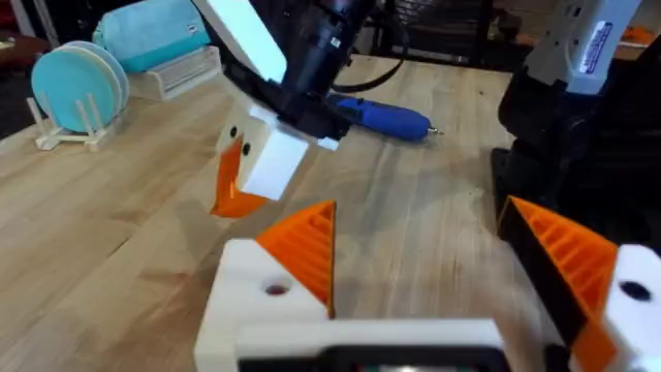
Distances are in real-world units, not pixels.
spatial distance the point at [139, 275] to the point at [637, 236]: 53.2 centimeters
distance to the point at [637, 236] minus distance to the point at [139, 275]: 6.1 centimeters
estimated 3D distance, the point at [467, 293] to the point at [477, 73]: 65.0 centimeters
